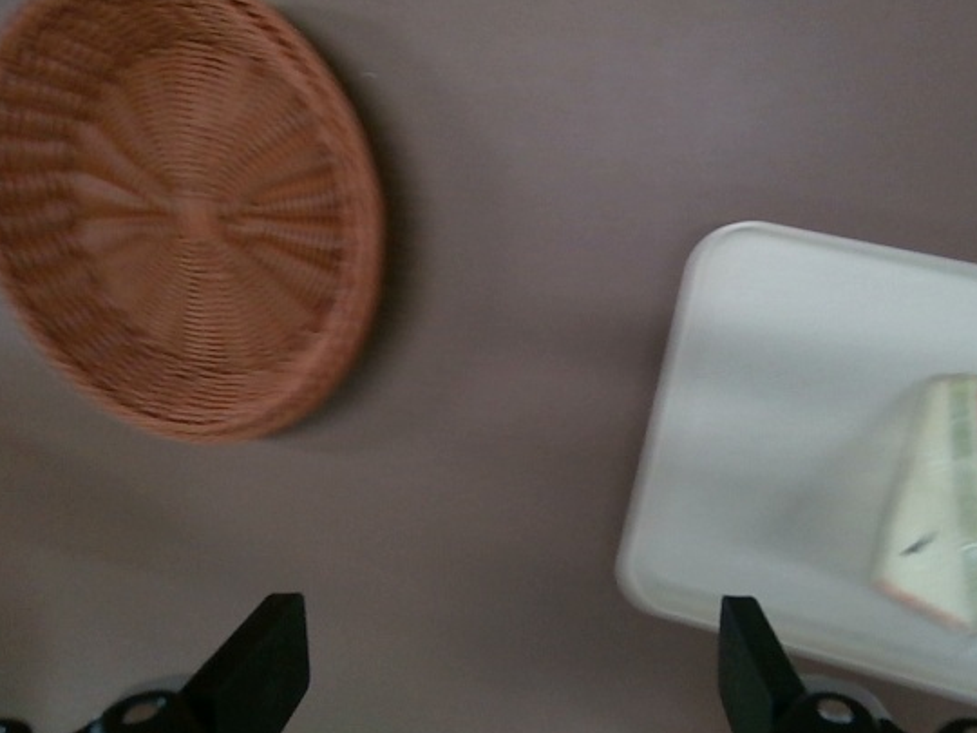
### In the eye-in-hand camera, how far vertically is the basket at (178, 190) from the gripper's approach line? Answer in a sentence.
Jog 126 mm up.

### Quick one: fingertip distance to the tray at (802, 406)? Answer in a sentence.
That's about 306 mm.

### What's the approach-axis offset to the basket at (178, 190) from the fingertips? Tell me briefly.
334 mm forward.

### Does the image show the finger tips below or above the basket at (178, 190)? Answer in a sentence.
The finger tips appear below the basket at (178, 190) in the image.

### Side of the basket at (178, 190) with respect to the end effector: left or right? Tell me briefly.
Looks like left.

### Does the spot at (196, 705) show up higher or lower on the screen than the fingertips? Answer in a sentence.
The spot at (196, 705) is lower in the picture.

